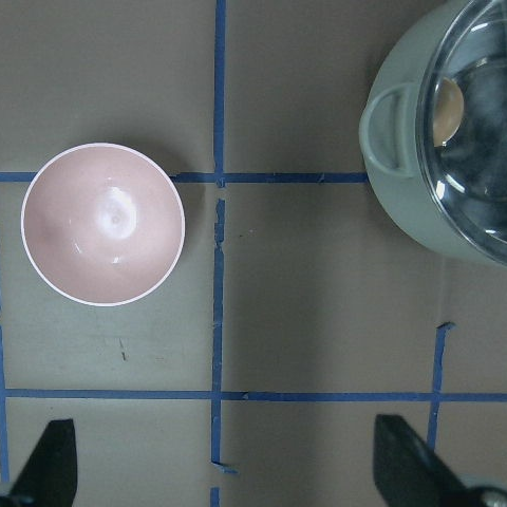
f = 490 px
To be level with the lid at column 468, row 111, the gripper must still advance 0.304 m.
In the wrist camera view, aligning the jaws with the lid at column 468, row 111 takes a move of 0.244 m to the right and 0.155 m up.
